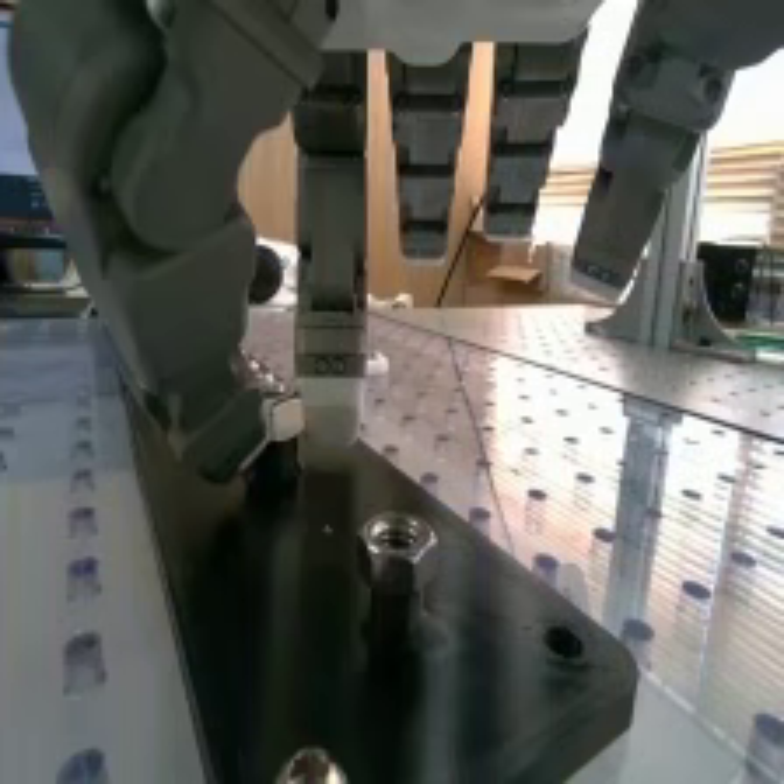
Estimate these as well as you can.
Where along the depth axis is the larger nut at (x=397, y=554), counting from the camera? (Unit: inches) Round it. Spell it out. Three inches.
